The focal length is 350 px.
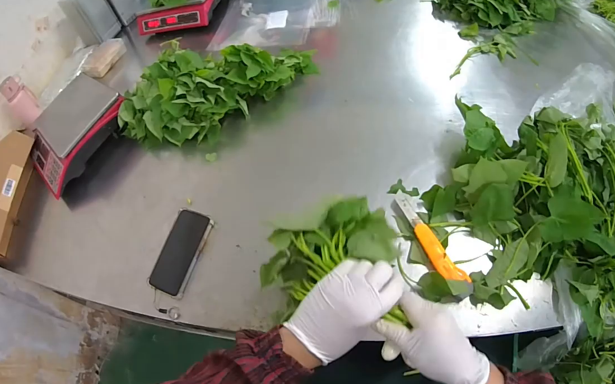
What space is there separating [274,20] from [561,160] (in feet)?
2.82

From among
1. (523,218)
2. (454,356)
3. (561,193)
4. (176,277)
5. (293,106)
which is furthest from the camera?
(293,106)

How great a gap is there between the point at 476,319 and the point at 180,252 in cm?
51.7

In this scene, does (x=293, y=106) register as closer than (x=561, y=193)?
No

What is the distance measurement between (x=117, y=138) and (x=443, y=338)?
85.0cm

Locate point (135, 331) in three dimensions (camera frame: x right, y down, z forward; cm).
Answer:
(-80.3, 65.3, 136.2)

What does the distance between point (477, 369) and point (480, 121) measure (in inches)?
16.68

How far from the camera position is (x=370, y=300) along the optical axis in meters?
0.30

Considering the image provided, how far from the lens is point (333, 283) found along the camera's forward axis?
1.071 ft

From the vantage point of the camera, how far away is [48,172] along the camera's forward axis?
741 mm

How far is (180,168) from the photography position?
28.45 inches

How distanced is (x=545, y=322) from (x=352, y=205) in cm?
39.3

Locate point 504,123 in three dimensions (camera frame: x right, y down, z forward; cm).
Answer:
(41.9, -14.5, 63.8)

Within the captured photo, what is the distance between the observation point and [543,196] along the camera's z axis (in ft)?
1.55

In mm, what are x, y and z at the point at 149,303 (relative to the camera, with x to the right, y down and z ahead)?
(-294, 207, 566)

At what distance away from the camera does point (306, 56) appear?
79.6cm

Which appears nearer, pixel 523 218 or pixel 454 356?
pixel 454 356

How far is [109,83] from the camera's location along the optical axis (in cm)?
103.1

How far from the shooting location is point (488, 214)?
0.50 metres

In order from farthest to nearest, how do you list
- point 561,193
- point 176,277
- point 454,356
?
point 176,277, point 561,193, point 454,356

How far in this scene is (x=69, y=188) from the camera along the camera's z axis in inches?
30.64

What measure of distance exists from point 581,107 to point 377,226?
619 millimetres
